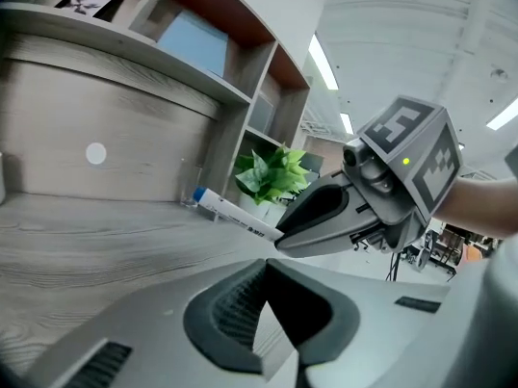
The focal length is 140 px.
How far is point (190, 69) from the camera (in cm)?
21.9
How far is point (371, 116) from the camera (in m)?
2.986
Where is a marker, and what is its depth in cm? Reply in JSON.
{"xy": [236, 214], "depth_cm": 13.2}
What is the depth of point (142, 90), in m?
0.237
